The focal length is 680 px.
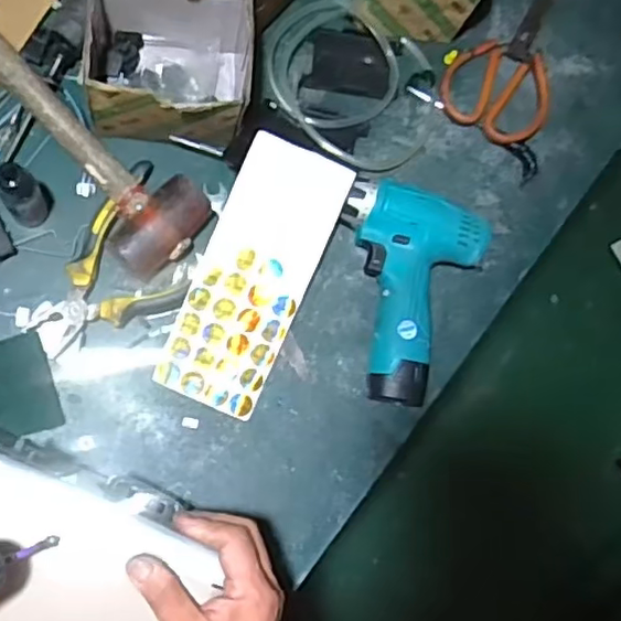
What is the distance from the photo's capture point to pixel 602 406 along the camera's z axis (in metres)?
1.47

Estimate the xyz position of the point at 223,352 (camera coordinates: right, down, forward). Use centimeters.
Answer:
(-8.2, 3.9, 62.5)

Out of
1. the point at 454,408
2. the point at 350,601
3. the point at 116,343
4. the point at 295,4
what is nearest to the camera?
the point at 116,343

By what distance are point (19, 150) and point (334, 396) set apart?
0.38 meters

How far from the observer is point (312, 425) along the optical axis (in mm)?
641

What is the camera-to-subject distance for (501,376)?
1448 mm

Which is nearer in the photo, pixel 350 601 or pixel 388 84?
pixel 388 84

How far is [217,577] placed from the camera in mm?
462

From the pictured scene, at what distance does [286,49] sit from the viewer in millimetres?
684

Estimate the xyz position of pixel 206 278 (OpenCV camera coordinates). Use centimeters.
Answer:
(-9.7, -2.9, 62.0)

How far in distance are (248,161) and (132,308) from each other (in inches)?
6.69

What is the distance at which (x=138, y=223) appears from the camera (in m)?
0.59

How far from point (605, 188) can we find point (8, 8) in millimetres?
1261

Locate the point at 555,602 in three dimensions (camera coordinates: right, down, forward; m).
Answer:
(0.483, 0.588, 1.417)

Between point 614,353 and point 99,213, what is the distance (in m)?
1.22

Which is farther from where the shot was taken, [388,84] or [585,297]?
[585,297]

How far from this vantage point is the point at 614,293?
152.1cm

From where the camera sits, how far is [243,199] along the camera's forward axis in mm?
627

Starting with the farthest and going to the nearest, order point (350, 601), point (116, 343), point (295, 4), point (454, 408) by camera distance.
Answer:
point (454, 408), point (350, 601), point (295, 4), point (116, 343)

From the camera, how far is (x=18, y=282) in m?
0.61

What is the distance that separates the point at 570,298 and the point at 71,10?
1175 millimetres

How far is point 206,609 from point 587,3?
69.3cm

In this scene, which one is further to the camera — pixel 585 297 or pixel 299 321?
pixel 585 297
